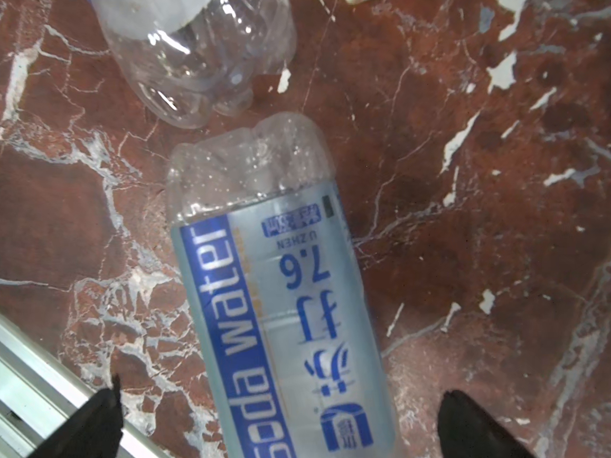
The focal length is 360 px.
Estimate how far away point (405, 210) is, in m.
0.145
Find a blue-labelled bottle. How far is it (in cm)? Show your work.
Location: (262, 240)
Opposite edges: (202, 349), (366, 308)
Apparent size = √((366 − 202)² + (349 − 308)²) = 169 px
Real size ≈ 5.1 cm
Distance = focal length × real size ÷ apparent size = 360 × 5.1 ÷ 169 = 10.9 cm
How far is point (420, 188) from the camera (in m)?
0.143
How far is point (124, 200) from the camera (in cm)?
17.6
